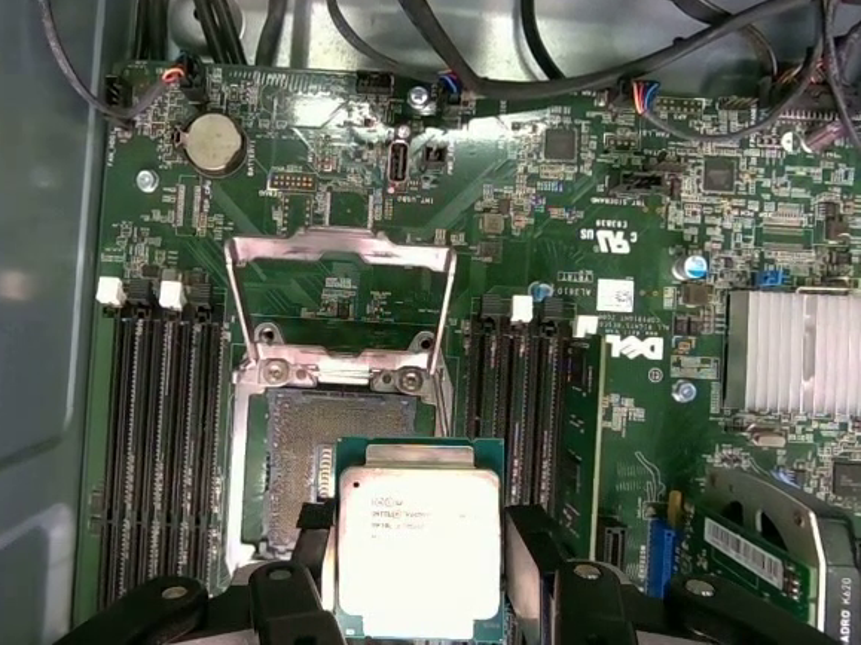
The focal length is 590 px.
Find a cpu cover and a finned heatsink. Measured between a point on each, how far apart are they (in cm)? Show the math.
Cpu cover: pixel (339, 241), depth ≈ 20.5 cm
Finned heatsink: pixel (796, 357), depth ≈ 19.8 cm
Difference across the image ≈ 16.1 cm
Depth difference = 20.5 - 19.8 = 0.7 cm
Straight-line distance = √(difference across the image² + depth difference²) = √(16.1² + 0.7²) = 16.1 cm
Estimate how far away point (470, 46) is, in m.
0.225
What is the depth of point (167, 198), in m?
0.209
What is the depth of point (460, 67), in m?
0.185
